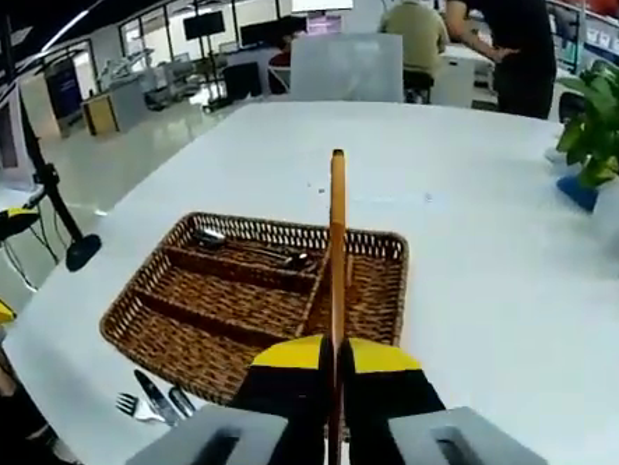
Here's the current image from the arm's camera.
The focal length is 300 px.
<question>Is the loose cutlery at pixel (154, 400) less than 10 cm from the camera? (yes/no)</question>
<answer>no</answer>
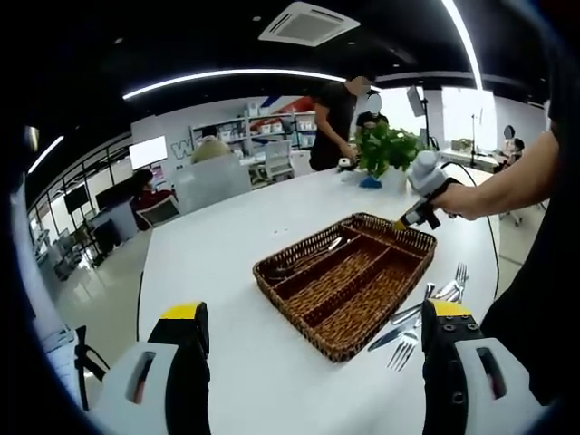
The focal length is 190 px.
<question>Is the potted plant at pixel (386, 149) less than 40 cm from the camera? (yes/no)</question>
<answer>no</answer>
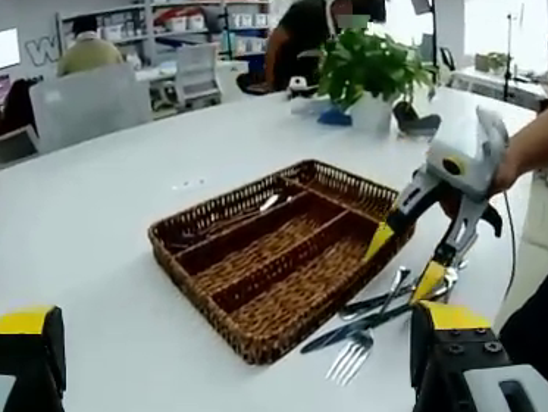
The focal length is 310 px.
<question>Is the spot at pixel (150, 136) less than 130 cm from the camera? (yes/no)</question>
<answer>yes</answer>
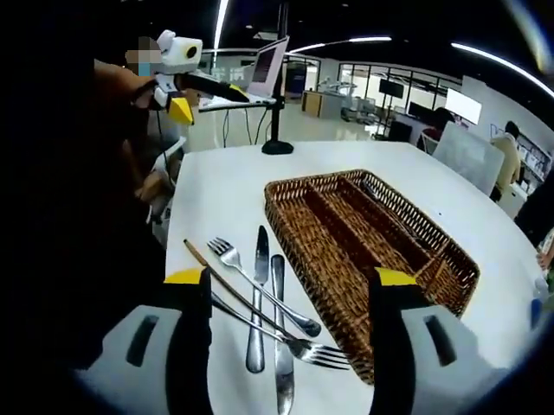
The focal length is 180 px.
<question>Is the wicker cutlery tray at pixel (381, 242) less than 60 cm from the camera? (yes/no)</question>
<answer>yes</answer>
